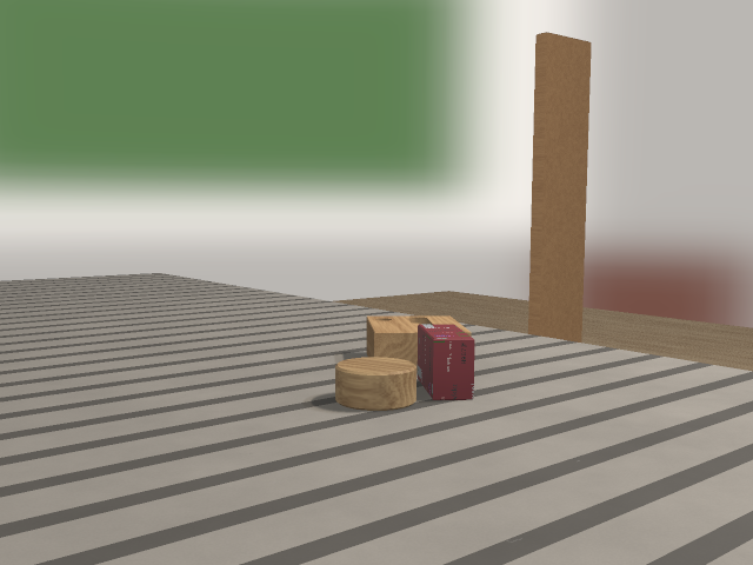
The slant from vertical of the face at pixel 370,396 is 0°.
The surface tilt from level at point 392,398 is 90°.
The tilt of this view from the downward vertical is 85°.
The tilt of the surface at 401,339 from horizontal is 89°.
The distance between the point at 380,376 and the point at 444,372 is 4.4 centimeters.
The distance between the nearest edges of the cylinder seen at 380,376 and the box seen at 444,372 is 0.9 centimeters.
